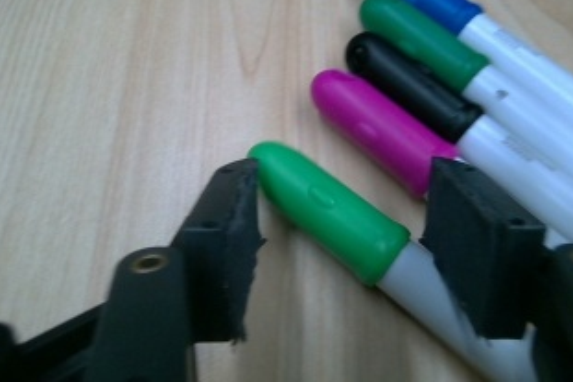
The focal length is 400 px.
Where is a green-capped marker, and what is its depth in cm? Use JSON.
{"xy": [391, 19], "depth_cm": 12.9}
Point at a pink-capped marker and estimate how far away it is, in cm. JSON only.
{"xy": [356, 109], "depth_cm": 11.4}
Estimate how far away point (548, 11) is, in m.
0.15
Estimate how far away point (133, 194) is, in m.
0.12
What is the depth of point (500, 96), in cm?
11.7
